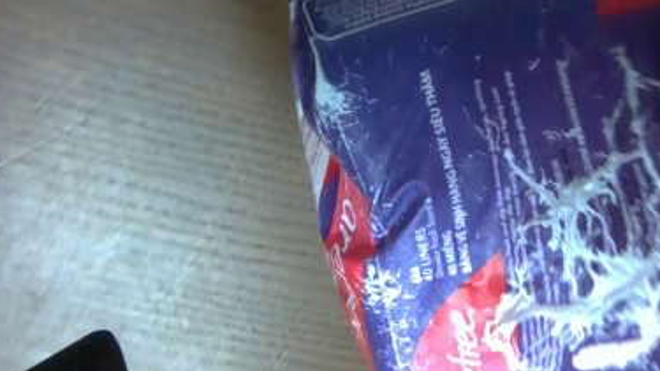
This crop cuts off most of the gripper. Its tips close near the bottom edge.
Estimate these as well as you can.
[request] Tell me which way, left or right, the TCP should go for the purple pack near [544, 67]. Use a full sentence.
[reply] To reach the purple pack near [544, 67], the hand has to go right.
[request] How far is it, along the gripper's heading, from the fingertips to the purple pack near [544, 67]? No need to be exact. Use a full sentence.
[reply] The approach-axis offset between the TCP and the purple pack near [544, 67] is 5 cm.
